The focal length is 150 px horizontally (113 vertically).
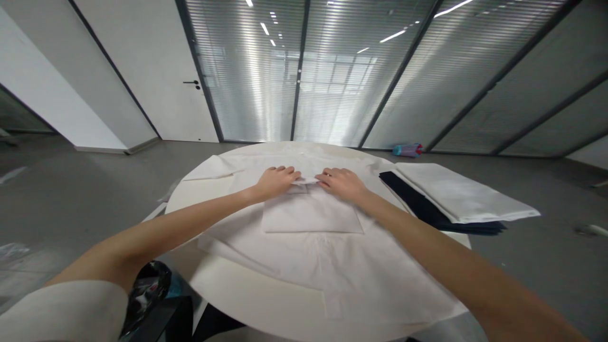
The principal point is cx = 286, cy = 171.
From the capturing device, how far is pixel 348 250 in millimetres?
298

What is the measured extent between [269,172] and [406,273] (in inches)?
14.22

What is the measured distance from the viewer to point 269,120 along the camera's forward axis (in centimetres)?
461.8

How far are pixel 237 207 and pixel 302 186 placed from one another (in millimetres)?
200

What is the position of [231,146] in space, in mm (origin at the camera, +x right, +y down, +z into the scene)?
(-862, -513, 2362)

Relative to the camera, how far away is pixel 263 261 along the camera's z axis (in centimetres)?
27.1

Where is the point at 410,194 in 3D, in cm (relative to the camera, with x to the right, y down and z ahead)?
(32.5, 8.1, 39.4)

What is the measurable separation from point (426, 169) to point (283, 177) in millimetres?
385

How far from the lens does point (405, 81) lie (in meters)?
1.998

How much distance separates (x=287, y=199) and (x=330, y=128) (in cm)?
554.6

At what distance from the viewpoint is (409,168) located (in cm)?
41.8

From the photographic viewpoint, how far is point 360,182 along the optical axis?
1.130ft

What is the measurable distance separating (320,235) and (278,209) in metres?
0.117

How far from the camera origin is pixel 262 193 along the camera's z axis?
32.4cm

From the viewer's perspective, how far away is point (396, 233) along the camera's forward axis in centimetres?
28.3

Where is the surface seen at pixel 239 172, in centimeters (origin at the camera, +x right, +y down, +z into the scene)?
(-16.3, 0.4, 51.7)

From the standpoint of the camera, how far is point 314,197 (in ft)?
1.331

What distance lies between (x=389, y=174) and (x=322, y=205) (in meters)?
0.267
